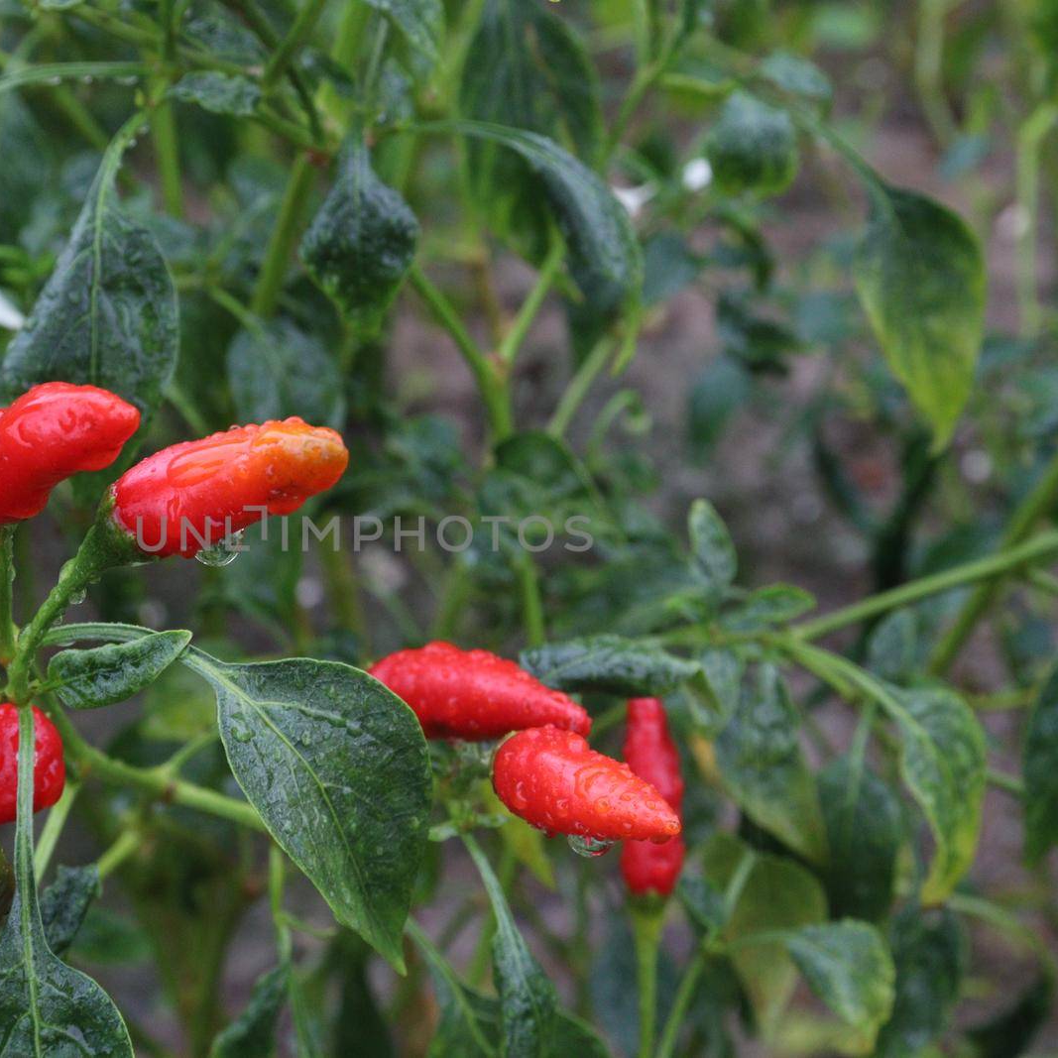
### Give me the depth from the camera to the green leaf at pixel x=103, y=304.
29.4 centimeters

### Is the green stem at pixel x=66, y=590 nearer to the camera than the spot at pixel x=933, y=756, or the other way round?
the green stem at pixel x=66, y=590

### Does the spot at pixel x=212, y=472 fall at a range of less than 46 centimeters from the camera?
yes

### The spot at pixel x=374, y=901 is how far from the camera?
25.2 centimeters

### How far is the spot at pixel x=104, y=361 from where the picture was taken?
29.4 centimeters

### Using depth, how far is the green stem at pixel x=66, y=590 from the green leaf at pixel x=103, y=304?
6.0 centimeters

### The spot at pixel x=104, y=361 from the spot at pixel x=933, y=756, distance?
15.7 centimeters

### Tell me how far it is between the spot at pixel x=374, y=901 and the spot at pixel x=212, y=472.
5.8 centimeters

